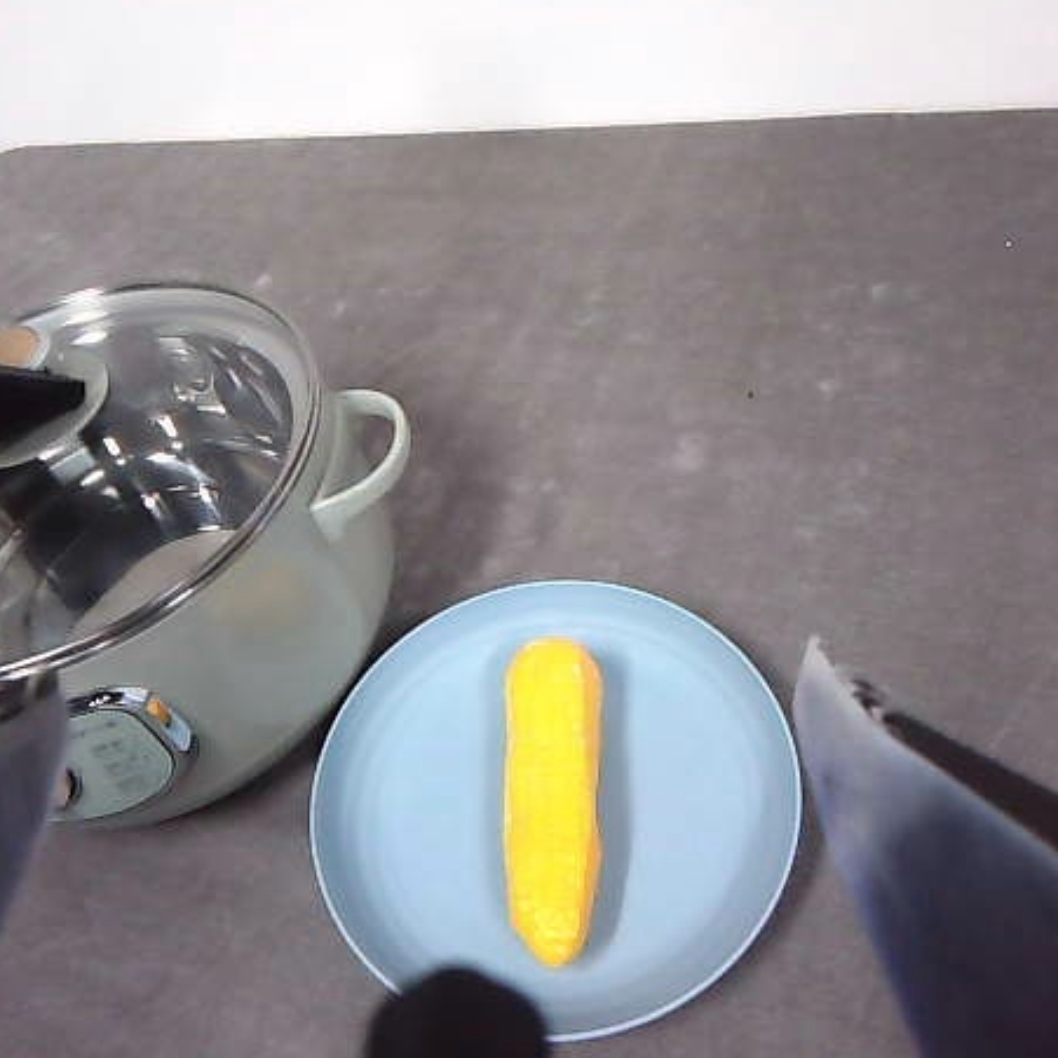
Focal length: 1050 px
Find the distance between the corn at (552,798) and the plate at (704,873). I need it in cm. About 6.5 centimeters.
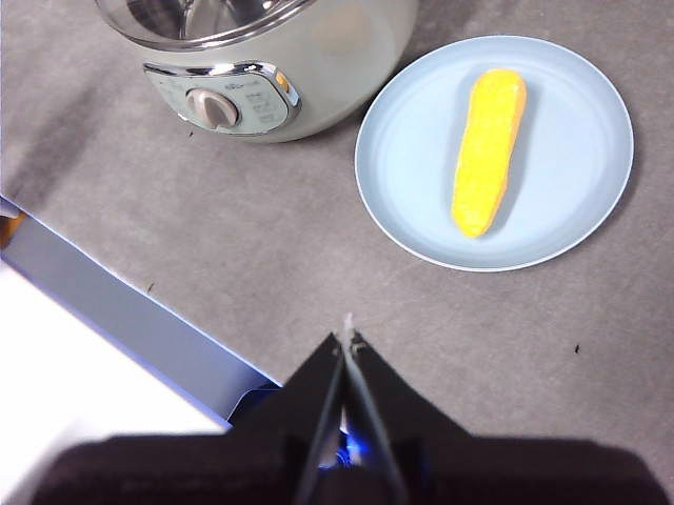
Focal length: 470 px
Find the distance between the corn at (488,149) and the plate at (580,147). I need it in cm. About 7.6 centimeters.
